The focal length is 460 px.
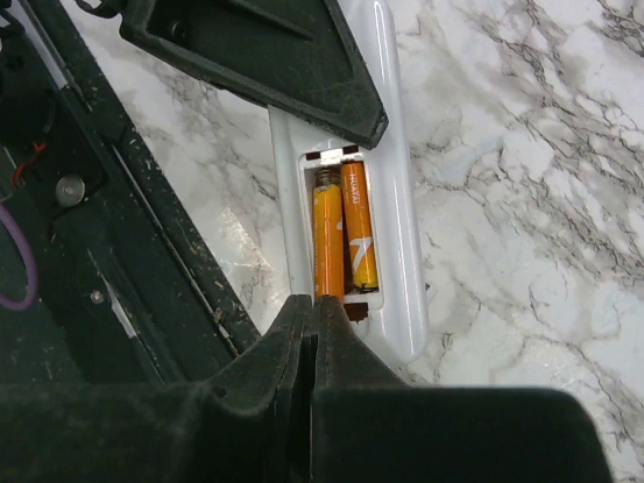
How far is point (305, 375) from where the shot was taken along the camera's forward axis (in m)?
0.084

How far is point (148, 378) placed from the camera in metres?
0.389

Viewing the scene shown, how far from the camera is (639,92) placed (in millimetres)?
339

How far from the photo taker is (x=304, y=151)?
16.0cm

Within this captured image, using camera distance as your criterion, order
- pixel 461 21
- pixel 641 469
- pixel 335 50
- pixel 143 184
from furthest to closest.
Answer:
pixel 143 184, pixel 461 21, pixel 641 469, pixel 335 50

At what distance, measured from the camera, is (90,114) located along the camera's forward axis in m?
0.437

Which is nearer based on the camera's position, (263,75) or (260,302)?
(263,75)

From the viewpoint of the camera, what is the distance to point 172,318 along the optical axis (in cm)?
39.5

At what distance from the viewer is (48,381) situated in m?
0.406

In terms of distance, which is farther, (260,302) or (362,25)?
(260,302)

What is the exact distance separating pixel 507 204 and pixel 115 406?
356 millimetres

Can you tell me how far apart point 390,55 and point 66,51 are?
1.384 ft

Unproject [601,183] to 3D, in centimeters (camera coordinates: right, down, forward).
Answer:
(21.1, -4.4, 33.7)

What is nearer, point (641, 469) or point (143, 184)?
point (641, 469)

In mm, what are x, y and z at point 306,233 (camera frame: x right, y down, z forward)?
(-5, -3, 163)

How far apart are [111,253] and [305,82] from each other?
1.078 feet

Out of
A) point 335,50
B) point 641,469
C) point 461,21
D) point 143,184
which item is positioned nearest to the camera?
point 335,50

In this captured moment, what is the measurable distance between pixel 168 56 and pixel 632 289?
1.120 ft

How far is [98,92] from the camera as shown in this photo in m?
0.439

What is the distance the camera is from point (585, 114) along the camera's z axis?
34.5 centimetres

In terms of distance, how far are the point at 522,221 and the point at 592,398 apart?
0.138m

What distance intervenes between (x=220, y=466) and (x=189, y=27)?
148 millimetres

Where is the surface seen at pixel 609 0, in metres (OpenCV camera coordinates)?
(0.227, -0.190, 0.352)
